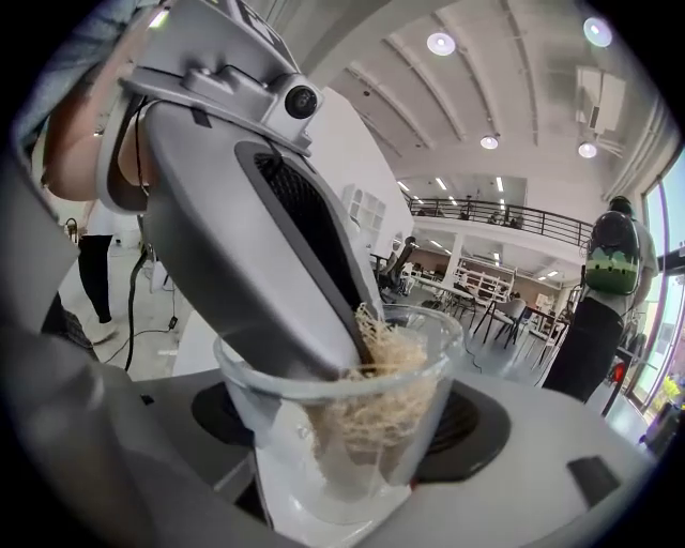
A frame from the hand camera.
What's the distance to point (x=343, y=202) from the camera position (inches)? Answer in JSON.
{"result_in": 112.6}
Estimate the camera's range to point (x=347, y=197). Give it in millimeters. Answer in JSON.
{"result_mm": 2812}
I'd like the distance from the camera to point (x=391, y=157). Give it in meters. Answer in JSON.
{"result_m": 6.386}
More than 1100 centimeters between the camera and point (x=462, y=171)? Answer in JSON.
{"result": false}
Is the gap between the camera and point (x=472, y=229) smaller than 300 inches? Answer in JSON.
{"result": true}
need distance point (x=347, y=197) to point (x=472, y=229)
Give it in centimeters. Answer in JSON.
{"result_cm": 462.8}
